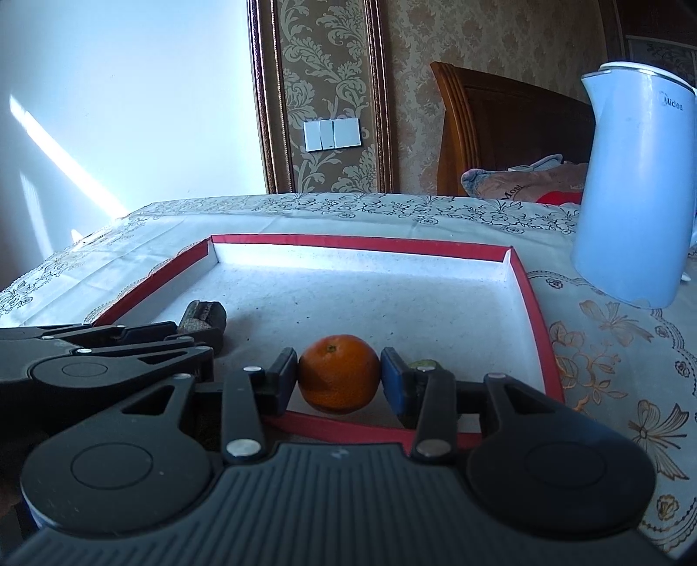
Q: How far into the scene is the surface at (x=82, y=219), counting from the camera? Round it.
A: 30 in
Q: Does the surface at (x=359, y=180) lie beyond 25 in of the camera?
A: yep
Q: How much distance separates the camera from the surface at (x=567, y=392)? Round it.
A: 6 in
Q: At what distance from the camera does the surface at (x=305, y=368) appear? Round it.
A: 5 in
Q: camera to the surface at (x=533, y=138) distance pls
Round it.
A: 46 in
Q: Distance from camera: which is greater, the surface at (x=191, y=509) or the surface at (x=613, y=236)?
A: the surface at (x=613, y=236)
